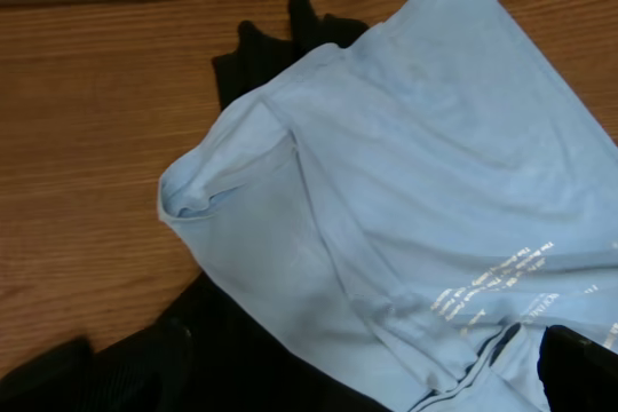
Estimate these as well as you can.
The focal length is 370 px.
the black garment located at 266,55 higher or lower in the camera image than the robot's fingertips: higher
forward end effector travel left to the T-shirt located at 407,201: 23.5cm
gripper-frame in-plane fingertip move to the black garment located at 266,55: left by 9.1cm, up by 4.7cm
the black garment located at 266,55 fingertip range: 31.2cm
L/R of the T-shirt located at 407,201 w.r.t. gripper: right
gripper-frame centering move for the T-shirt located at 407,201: right by 3.9cm, down by 7.3cm
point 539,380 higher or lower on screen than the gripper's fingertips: lower
